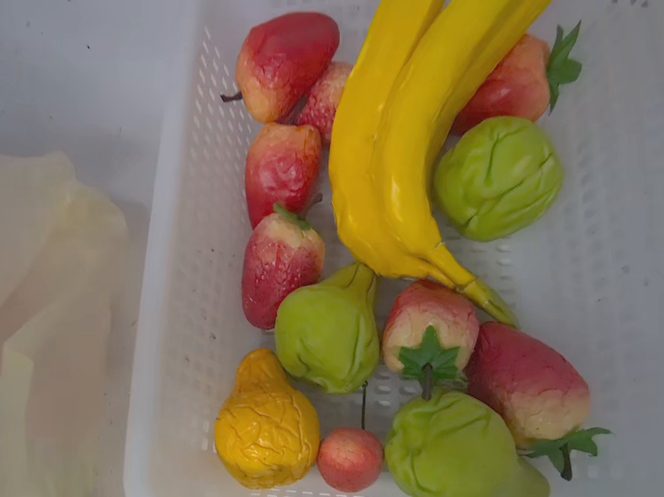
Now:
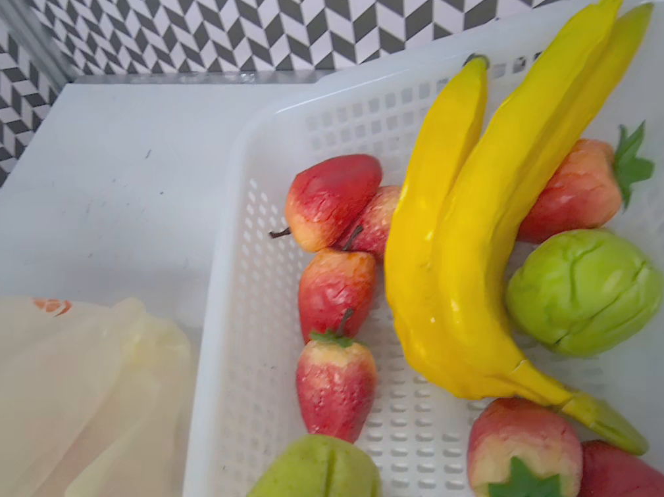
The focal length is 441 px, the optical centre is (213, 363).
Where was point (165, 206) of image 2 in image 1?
[93, 63]
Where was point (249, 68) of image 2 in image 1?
out of view
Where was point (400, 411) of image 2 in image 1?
hidden
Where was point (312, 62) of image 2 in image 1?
out of view
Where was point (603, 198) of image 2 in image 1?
[535, 95]
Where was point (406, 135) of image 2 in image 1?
[366, 5]
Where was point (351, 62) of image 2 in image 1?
out of view
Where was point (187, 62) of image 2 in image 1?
out of view
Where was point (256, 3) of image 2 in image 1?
out of view
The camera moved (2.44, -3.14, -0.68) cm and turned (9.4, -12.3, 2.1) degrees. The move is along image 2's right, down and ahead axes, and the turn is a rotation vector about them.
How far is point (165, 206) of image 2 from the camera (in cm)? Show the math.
In image 1: (93, 63)
Lens distortion: small, but non-square pixels can throw off triangulation
Depth ≈ 47.9 cm
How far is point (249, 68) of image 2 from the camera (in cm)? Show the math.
In image 1: out of view, so can't triangulate
Depth ≈ 51.1 cm
